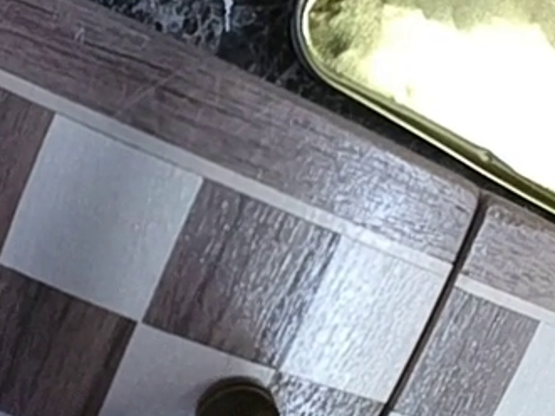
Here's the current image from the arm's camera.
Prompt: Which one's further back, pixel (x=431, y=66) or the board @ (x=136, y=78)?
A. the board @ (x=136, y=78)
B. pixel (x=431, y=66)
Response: B. pixel (x=431, y=66)

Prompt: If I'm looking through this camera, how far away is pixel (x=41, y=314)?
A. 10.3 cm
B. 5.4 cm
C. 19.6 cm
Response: A. 10.3 cm

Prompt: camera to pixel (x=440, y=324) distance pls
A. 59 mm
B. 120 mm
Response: B. 120 mm

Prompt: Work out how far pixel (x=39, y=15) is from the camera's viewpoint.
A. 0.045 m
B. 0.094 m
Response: B. 0.094 m

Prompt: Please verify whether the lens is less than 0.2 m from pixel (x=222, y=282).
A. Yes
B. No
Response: A. Yes

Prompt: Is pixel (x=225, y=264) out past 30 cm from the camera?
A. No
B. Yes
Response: A. No

